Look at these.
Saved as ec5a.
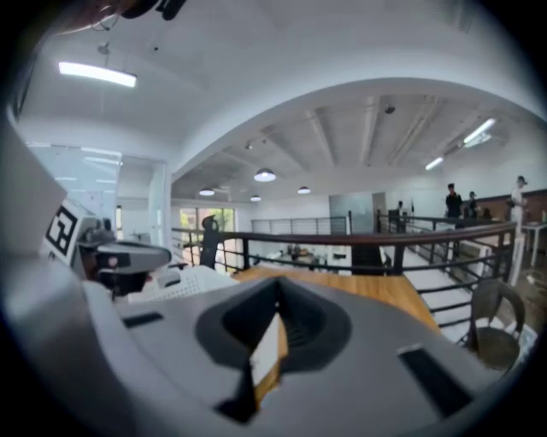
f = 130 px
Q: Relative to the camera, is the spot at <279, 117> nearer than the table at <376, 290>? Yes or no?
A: No
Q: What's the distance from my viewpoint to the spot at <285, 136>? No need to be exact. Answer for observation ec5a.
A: 3.8 meters
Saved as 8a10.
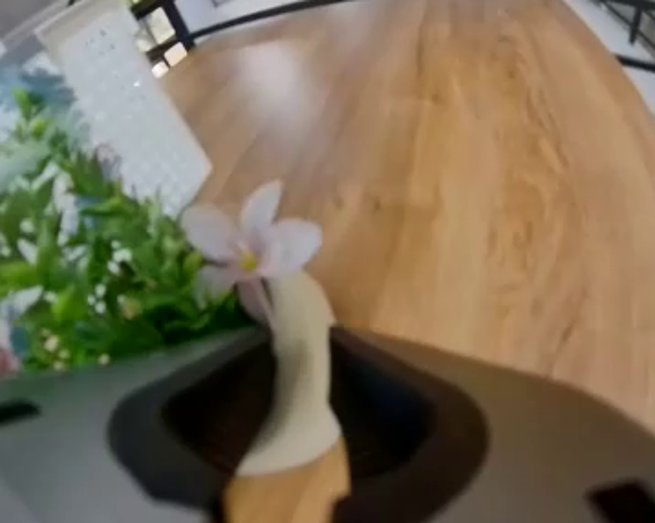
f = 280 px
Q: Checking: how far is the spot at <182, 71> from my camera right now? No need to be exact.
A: 0.5 meters
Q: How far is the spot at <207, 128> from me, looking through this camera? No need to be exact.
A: 0.4 meters
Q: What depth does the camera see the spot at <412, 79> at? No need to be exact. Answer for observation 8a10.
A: 0.3 meters
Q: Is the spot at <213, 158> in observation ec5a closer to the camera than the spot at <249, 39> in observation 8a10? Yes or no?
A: No
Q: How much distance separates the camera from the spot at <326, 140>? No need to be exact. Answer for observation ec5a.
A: 3.9 meters
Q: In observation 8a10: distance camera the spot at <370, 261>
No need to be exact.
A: 0.2 meters
